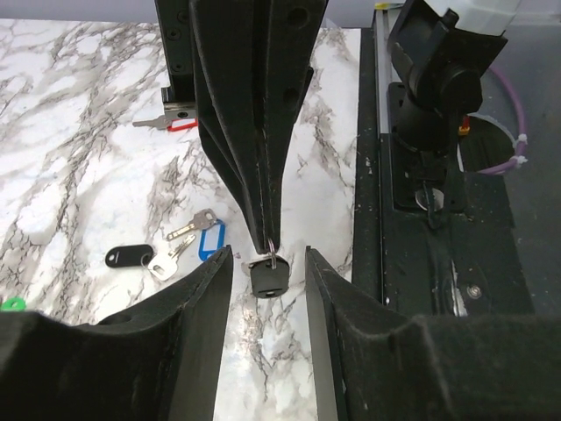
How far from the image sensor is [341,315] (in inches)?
3.10

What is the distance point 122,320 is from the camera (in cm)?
7.2

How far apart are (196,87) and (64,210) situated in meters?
0.29

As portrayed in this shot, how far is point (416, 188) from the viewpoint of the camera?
1.164ft

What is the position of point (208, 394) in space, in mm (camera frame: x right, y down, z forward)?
(-22, 53, 101)

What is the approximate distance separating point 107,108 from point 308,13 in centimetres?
41.9

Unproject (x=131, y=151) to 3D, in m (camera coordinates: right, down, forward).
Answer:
(-0.183, -0.076, 0.412)

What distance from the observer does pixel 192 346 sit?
83 mm

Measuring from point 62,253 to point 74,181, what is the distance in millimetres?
95

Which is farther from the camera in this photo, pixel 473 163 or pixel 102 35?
pixel 102 35

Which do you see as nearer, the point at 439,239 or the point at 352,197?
the point at 439,239

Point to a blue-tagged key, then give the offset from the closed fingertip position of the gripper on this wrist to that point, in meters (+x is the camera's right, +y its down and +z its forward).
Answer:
[210,239], offset (-0.064, 0.005, 0.188)

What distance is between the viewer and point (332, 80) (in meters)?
0.47

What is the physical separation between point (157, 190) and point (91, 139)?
133mm

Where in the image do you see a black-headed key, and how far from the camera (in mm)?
[268,279], 193 mm

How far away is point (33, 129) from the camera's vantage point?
1.453 ft

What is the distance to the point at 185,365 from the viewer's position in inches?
3.04

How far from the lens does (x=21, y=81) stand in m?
0.50

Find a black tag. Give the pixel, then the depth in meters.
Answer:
[130, 256], 0.327 meters

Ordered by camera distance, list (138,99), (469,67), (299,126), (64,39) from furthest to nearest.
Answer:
(64,39), (138,99), (299,126), (469,67)
